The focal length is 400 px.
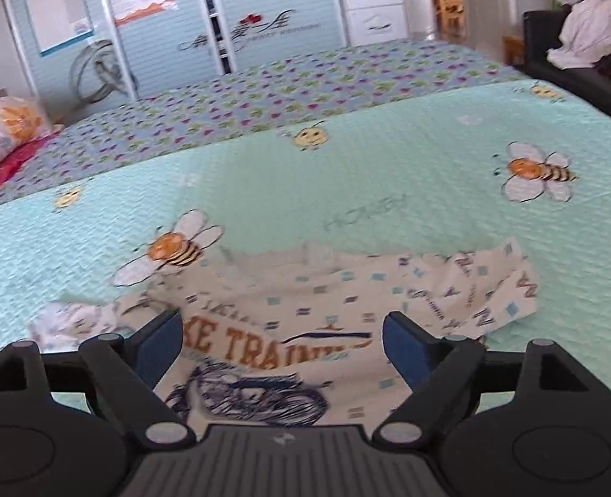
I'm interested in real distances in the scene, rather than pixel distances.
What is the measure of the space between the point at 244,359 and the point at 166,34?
89.14 inches

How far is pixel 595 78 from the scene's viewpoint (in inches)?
43.26

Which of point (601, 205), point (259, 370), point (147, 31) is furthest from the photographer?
point (147, 31)

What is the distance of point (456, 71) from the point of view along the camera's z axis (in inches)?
38.66

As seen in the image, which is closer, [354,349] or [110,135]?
[354,349]

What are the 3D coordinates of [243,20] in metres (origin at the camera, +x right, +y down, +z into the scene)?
(-0.351, -1.316, 2.014)

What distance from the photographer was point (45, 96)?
2.077 metres

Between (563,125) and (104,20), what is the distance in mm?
2396

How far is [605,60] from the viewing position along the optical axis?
111.4 cm

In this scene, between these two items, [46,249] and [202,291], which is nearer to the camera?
[202,291]

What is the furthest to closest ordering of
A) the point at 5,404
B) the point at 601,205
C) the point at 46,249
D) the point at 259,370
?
the point at 46,249, the point at 601,205, the point at 259,370, the point at 5,404

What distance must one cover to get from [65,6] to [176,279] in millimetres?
2344

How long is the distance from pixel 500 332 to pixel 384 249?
7.20 inches

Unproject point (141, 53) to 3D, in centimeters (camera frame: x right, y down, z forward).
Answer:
(-98.9, -117.5, 205.6)

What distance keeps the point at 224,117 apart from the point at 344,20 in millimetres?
1503

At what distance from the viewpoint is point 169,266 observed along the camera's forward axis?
53.7 centimetres

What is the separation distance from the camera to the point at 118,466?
47 millimetres

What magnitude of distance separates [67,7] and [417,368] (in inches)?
105.15

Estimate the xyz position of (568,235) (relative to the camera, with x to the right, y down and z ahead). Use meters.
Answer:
(0.333, -0.011, 0.424)

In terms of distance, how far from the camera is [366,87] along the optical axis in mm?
1014

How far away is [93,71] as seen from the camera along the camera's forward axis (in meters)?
2.055

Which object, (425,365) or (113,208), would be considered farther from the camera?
(113,208)

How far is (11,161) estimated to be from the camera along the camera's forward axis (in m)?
1.157
